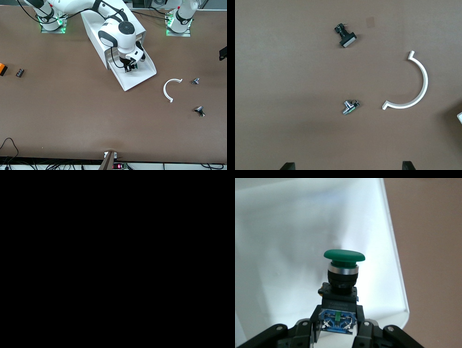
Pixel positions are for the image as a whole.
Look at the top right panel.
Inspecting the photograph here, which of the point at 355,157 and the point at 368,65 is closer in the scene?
the point at 368,65

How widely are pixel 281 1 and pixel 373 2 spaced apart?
10.84 inches

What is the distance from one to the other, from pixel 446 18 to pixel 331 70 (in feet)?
1.213

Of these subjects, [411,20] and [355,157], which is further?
[355,157]

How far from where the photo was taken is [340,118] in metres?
0.591

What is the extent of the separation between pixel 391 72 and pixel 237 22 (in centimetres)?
50.4

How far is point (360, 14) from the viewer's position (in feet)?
1.779

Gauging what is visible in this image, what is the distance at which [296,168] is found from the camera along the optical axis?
63.6 centimetres

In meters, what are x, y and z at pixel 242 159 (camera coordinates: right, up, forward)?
(-0.383, -0.271, 0.661)

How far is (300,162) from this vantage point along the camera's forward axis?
0.631 m

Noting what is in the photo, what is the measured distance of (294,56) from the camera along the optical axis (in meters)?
0.586

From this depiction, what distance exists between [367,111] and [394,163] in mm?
205

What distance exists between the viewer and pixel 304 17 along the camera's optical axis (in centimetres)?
56.7

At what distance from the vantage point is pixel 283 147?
0.632 metres

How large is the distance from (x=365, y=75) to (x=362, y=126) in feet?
0.555

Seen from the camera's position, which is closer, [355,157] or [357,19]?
[357,19]

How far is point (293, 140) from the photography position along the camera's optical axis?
624mm

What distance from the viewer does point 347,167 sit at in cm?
61.1

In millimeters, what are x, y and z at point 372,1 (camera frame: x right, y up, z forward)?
(69, 240, 533)

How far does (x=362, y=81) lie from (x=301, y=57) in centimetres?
20.2

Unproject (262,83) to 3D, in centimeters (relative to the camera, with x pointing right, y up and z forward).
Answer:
(-28.0, 0.5, 61.2)
